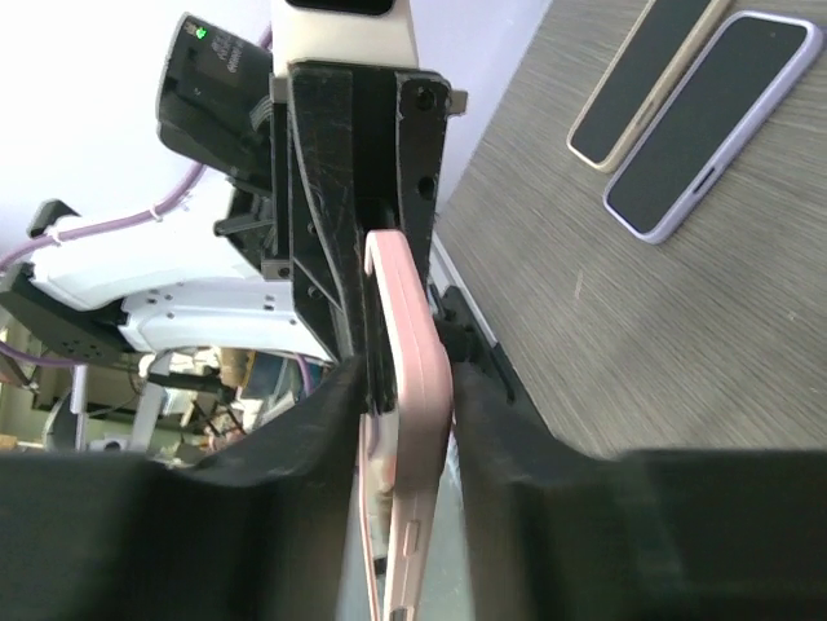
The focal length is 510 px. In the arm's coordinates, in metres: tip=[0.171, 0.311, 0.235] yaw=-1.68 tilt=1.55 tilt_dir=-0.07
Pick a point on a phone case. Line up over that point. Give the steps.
Phone case: pixel (808, 52)
Going straight down, the gripper lands at: (821, 490)
Gap right in the picture: about 0.103 m, ignoring height (the point only appears left of the landing spot because of the viewpoint)
Gap up in the picture: about 0.214 m
Picture right, in the arm's axes = (cos(yaw), sin(yaw)) = (cos(-1.68), sin(-1.68)) = (-0.109, -0.994)
Picture up, in the arm's axes = (-sin(yaw), cos(yaw)) = (0.994, -0.109)
Move = gap right * picture right + gap up * picture up = 0.103 * (-0.109, -0.994) + 0.214 * (0.994, -0.109) = (0.201, -0.126) m
Target = tip + move = (0.171, 0.311) + (0.201, -0.126) = (0.372, 0.185) m
Length of the move = sqrt(0.201^2 + (-0.126)^2) = 0.237 m
Lined up already (within 0.02 m)? 0.237 >= 0.02, so no
